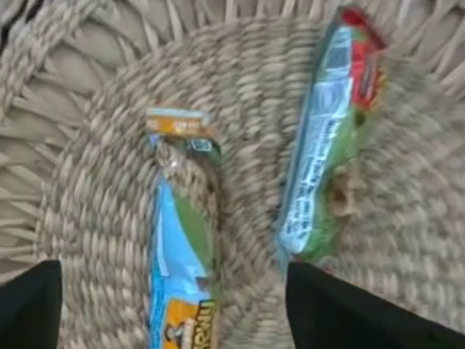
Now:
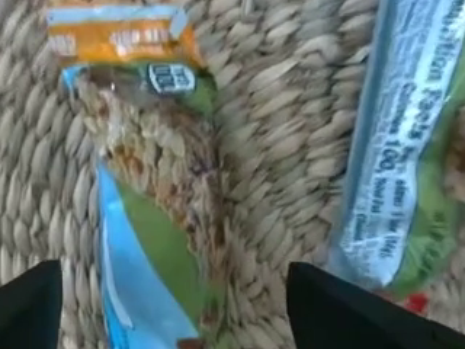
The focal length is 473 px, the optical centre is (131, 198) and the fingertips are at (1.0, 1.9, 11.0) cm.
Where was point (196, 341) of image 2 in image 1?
[205, 279]
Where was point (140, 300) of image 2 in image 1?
[176, 257]
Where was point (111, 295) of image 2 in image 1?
[158, 258]
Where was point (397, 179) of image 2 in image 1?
[305, 201]
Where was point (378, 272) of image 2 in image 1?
[296, 246]
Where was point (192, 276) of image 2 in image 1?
[206, 244]
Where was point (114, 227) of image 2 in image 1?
[167, 215]
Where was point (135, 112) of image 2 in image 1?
[184, 157]
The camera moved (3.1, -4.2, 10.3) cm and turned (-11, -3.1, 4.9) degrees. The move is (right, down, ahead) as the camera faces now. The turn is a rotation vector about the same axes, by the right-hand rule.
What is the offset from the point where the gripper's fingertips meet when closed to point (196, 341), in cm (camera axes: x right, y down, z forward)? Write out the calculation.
In image 1: (205, 279)
Lens distortion: small
With the camera's turn undone = (205, 279) rotated by (11, 3.1, -4.9) degrees = (233, 180)
Parallax in y = 180 - 341 = -161 px
Pixels from centre = 180 - 198 = -18 px
Depth = (focal length × move down - pixels from centre × move ahead) / parallax = (473 × (-4.2) - (-18) × 10.3) / (-161) = (-1986.6 - (-185.4)) / (-161) = -1801.2 / (-161) = 11.2 cm
Right of the camera = (x - centre x) × depth / focal length = (196 - 131) × 11.2 / 473 = 1.5 cm
Down from the camera = (y - centre y) × depth / focal length = (341 - 198) × 11.2 / 473 = 3.4 cm
From the fingertips = (right, down, depth) - fingertips = (1.5, 3.4, 11.2) - (1.0, 1.9, 11.0) = (0.5, 1.5, 0.2) cm
Between the fingers? maybe
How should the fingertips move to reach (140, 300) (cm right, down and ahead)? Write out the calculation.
In image 1: (176, 257)
Lens distortion: small
With the camera's turn undone = (176, 257) rotated by (11, 3.1, -4.9) degrees = (203, 161)
Parallax in y = 161 - 300 = -139 px
Pixels from centre = 161 - 198 = -37 px
Depth = (focal length × move down - pixels from centre × move ahead) / parallax = (473 × (-4.2) - (-37) × 10.3) / (-139) = (-1986.6 - (-381.1)) / (-139) = -1605.5 / (-139) = 11.6 cm
Right of the camera = (x - centre x) × depth / focal length = (140 - 131) × 11.6 / 473 = 0.2 cm
Down from the camera = (y - centre y) × depth / focal length = (300 - 198) × 11.6 / 473 = 2.5 cm
From the fingertips = (right, down, depth) - fingertips = (0.2, 2.5, 11.6) - (1.0, 1.9, 11.0) = (-0.8, 0.6, 0.6) cm
Between the fingers? yes
